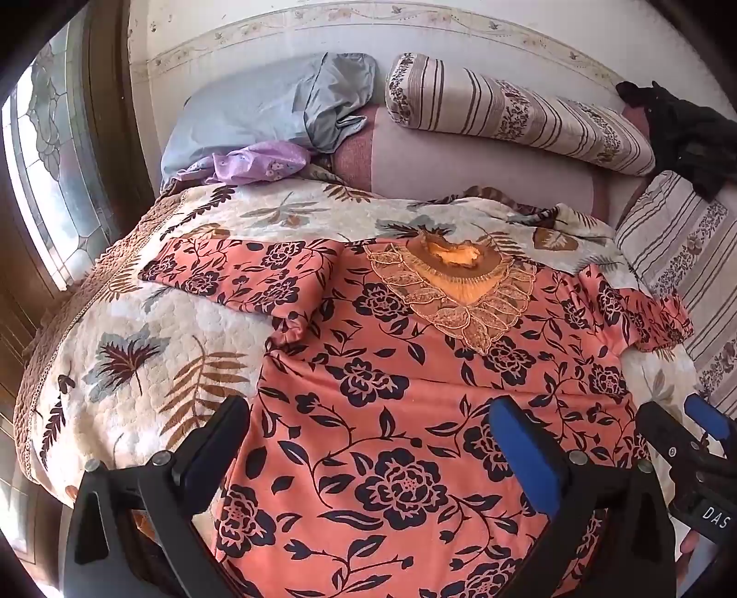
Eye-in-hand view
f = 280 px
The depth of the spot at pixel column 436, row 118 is 474 mm.
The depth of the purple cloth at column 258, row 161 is 512 mm.
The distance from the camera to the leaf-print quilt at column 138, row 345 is 280 mm.
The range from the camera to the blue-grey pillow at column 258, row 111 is 545 mm.
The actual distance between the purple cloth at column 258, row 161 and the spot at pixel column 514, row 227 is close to 565 mm.
